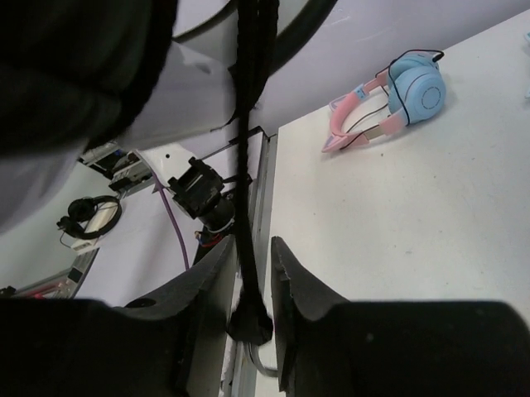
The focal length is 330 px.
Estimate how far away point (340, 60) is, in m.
0.707
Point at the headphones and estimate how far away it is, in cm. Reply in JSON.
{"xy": [412, 78], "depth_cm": 49.5}
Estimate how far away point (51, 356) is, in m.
0.030
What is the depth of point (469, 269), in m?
0.338
